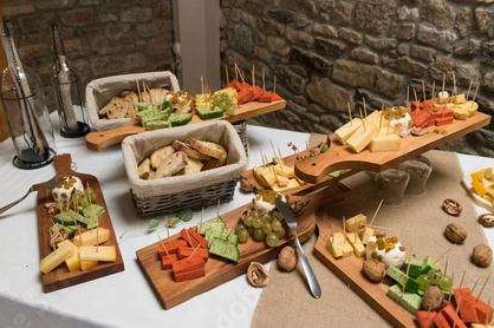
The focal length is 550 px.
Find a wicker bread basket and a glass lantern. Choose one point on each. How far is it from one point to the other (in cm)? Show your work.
Wicker bread basket: pixel (187, 183), depth ≈ 99.8 cm
Glass lantern: pixel (25, 109), depth ≈ 122.8 cm
Difference in the image plane ≈ 40.4 cm
Depth difference = 122.8 - 99.8 = 23.0 cm
Distance = √(difference in the image plane² + depth difference²) = √(40.4² + 23.0²) = 46.5 cm
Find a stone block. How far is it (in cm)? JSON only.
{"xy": [368, 77], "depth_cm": 179.3}
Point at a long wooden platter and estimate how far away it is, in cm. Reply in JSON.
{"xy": [246, 253], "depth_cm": 97.2}
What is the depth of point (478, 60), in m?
1.503
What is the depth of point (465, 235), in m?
1.011
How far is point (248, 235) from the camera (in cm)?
100.3
